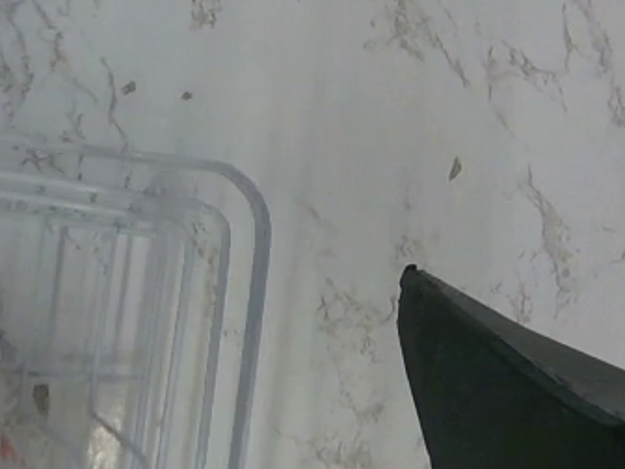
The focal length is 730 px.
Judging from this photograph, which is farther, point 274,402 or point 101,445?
point 274,402

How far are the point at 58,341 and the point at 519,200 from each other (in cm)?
24.3

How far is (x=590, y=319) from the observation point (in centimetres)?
40.8

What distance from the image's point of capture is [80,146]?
0.315m

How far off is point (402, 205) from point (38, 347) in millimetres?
187

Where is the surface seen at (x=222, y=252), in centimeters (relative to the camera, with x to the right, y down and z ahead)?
(-4.2, 0.8, 33.8)

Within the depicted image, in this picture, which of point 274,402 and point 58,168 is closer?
point 58,168

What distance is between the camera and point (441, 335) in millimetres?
129

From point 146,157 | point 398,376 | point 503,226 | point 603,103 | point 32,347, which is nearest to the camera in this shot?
point 32,347

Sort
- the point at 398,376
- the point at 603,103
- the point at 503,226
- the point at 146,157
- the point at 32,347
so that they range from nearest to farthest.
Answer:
the point at 32,347
the point at 146,157
the point at 398,376
the point at 503,226
the point at 603,103

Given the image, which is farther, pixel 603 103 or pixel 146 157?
pixel 603 103

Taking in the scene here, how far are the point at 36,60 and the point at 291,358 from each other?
0.592ft

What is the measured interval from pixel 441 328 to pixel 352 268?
0.761 feet

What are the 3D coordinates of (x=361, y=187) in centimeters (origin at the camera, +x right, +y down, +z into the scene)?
(2.3, -2.4, 36.5)

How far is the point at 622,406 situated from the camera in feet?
0.286

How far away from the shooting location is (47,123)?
0.310m

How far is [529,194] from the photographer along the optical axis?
39.9 cm

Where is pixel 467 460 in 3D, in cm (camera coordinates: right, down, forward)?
(2.3, 3.5, 11.9)

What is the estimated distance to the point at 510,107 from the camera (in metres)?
0.398

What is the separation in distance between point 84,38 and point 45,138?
0.165 feet

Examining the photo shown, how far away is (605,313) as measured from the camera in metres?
0.412

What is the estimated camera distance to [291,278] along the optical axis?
349mm
